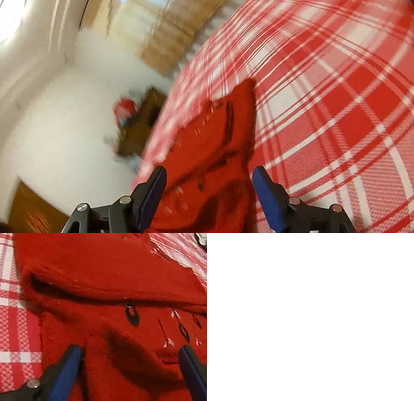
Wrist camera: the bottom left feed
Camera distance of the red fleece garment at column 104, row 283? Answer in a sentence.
It's roughly 16.6 centimeters from the lens.
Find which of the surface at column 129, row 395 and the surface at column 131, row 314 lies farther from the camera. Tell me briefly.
the surface at column 131, row 314
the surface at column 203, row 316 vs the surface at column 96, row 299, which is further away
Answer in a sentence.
The surface at column 203, row 316 is deeper.
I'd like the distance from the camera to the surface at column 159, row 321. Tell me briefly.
About 20.6 centimeters.
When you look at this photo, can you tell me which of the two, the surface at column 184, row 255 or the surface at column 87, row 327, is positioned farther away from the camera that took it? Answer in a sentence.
I'd go with the surface at column 184, row 255.
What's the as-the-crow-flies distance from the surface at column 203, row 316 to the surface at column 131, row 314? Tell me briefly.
Approximately 21.1 centimeters.
